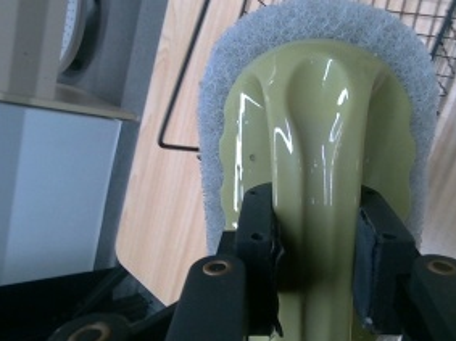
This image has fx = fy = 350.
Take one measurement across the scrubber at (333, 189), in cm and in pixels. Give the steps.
Real size ≈ 8.3 cm
Endpoints: (202, 174), (424, 200)
Size in pixels = √((424 − 202)² + (200 − 174)²) = 224 px
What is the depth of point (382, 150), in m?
0.107
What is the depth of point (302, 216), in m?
0.087
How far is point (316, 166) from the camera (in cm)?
8.6
